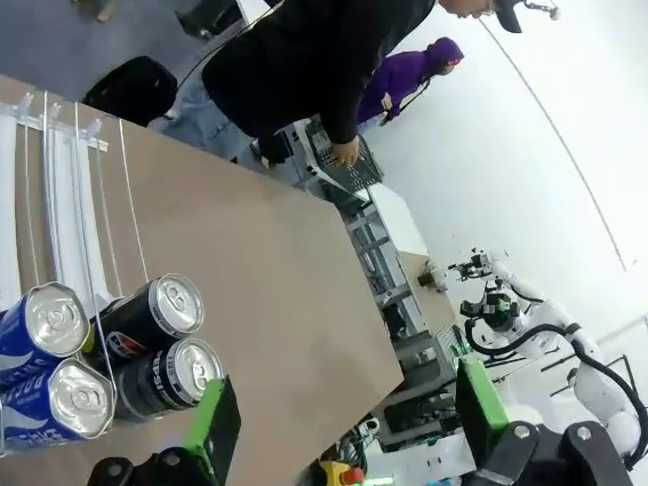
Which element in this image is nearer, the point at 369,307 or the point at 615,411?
the point at 615,411

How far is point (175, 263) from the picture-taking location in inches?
22.29

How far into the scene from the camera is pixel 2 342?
9.02 inches

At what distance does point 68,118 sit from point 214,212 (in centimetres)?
30.7

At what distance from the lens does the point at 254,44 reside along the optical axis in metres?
0.961

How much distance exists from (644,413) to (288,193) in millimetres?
1011

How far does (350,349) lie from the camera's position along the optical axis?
95.4 cm

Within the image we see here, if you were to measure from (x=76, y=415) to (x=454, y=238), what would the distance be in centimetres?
417.2

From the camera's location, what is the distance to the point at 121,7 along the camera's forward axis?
7.073 feet

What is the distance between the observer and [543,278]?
365.3 centimetres

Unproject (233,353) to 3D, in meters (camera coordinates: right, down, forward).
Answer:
(-0.134, 0.164, 0.593)

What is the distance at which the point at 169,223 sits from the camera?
23.24 inches

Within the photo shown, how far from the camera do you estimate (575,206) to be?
11.722ft

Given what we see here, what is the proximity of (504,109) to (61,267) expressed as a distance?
14.718 ft

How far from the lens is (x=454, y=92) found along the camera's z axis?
427.2 centimetres

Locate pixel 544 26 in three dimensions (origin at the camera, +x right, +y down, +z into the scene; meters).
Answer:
(2.508, -2.475, 3.828)

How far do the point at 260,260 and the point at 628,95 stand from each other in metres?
4.496

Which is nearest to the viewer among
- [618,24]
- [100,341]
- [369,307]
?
[100,341]

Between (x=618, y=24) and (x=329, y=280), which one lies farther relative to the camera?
(x=618, y=24)

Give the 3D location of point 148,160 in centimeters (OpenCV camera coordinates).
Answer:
(-27.4, -12.8, 60.0)

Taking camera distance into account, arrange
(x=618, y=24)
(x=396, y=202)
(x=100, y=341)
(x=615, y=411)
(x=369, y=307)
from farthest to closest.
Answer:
(x=618, y=24), (x=396, y=202), (x=369, y=307), (x=615, y=411), (x=100, y=341)

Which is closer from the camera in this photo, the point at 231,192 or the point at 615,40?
the point at 231,192

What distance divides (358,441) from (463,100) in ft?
13.479
